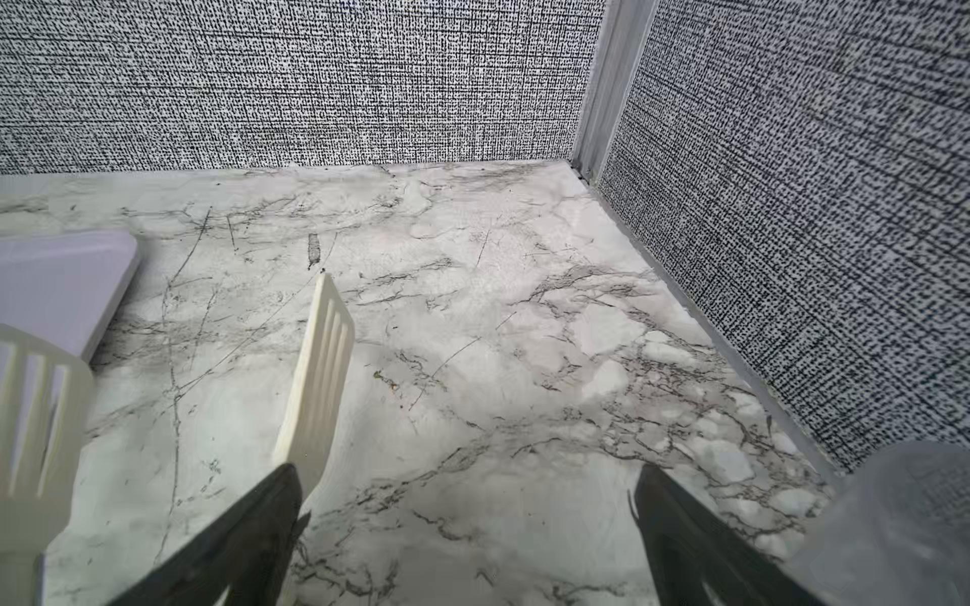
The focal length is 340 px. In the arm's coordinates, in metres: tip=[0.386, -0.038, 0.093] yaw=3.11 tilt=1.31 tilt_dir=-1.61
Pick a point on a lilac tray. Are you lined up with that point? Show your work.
Lilac tray: pixel (79, 261)
Where the gripper would land if lowered vertically: (465, 566)
Error right in the image ≈ -0.299 m
Error up in the image ≈ 0.168 m
Image right, in the arm's axes = (cos(yaw), sin(yaw)) = (cos(3.11), sin(3.11)) = (-1.000, 0.032)
Image up, in the arm's axes = (-sin(yaw), cos(yaw)) = (-0.032, -1.000)
Move = error right × image right + error up × image up = -0.299 × (-1.000, 0.032) + 0.168 × (-0.032, -1.000) = (0.294, -0.178) m
New position = tip + move = (0.386, -0.038) + (0.294, -0.178) = (0.680, -0.216) m
Length of the move = √(0.294² + (-0.178)²) = 0.344 m
Lined up (within 0.02 m)? 0.344 ≥ 0.02, so no
